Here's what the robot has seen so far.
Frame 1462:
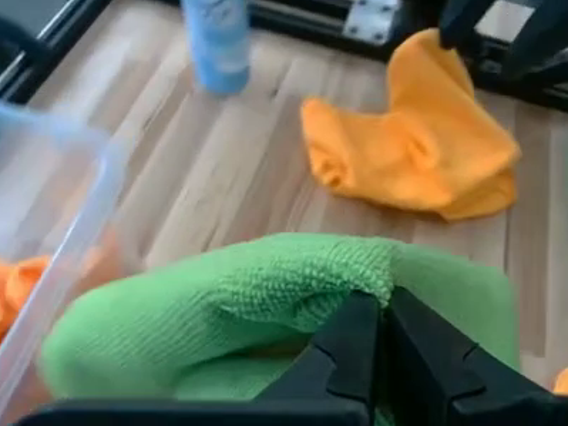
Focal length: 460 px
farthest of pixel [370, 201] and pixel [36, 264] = Pixel [370, 201].
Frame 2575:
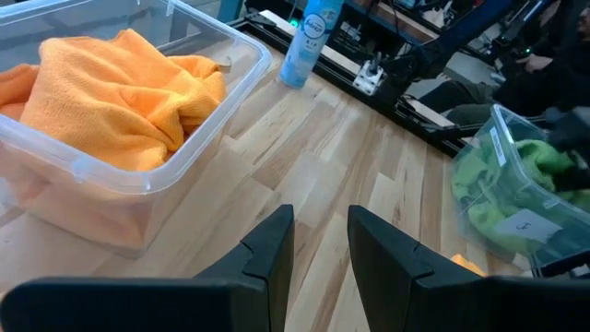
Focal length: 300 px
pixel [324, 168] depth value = 485 mm.
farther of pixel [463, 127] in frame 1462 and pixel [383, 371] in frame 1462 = Pixel [463, 127] in frame 1462.
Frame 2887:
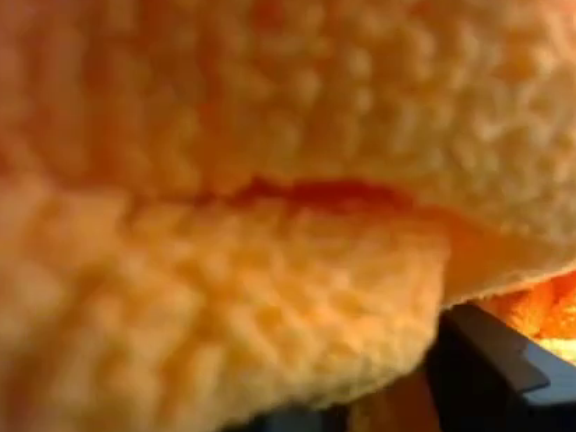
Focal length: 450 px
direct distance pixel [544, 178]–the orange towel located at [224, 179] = 48 mm.
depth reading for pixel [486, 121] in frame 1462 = 423 mm.
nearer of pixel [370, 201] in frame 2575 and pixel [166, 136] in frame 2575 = Pixel [166, 136] in frame 2575.
